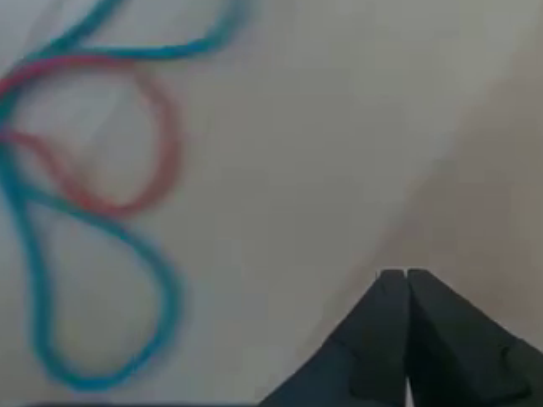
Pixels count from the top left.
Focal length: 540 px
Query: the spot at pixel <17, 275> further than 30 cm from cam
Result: No.
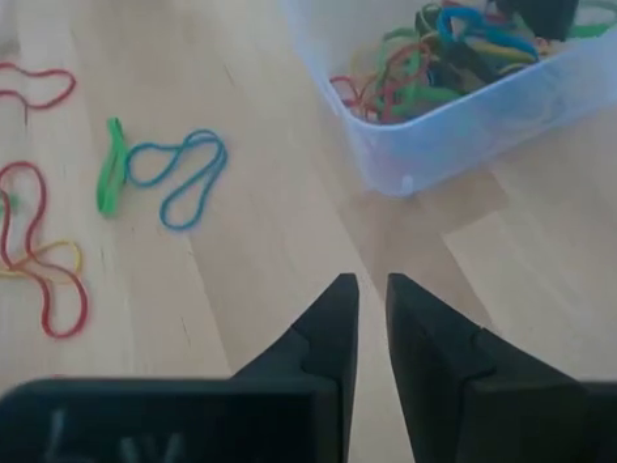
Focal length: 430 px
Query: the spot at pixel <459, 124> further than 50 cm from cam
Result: No.
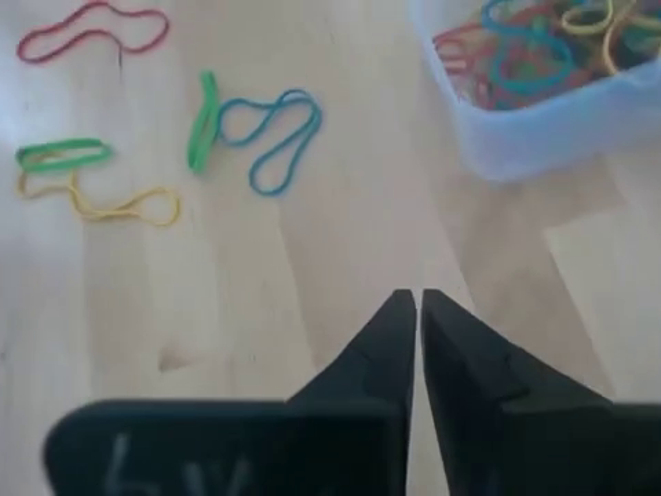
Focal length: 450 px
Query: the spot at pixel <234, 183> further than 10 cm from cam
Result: Yes.
